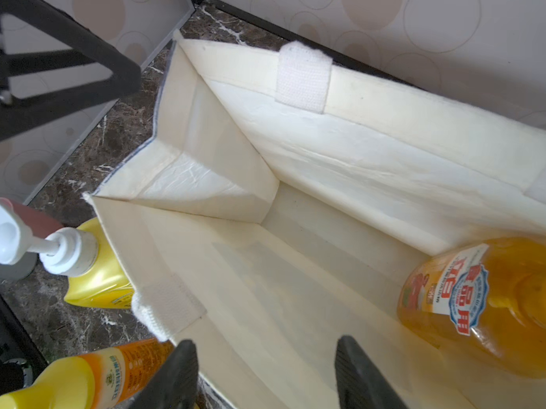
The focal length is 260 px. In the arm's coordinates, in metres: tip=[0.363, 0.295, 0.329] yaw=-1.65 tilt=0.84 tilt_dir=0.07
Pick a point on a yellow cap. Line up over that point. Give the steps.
Yellow cap: at (47, 407)
Spot straight below the gripper: (295, 327)
Error right in the picture ≈ -0.184 m
Error up in the picture ≈ -0.053 m
Picture right, in the arm's axes = (cos(yaw), sin(yaw)) = (cos(-1.65), sin(-1.65)) = (-0.079, -0.997)
Picture up, in the arm's axes = (-sin(yaw), cos(yaw)) = (0.997, -0.079)
Move = error right * picture right + error up * picture up = -0.184 * (-0.079, -0.997) + (-0.053) * (0.997, -0.079) = (-0.038, 0.188) m
Goal = tip + move = (0.363, 0.295) + (-0.038, 0.188) = (0.325, 0.483) m
Length of the move = sqrt((-0.038)^2 + 0.188^2) = 0.192 m
Lined up already (within 0.02 m)? 0.192 >= 0.02, so no
